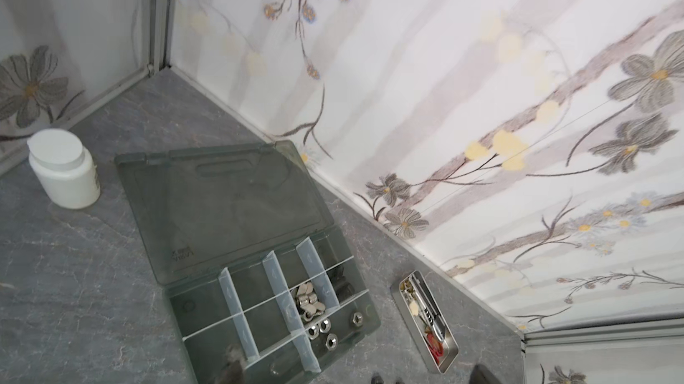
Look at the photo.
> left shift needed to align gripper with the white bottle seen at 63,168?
yes
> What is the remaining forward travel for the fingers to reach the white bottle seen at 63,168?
234mm
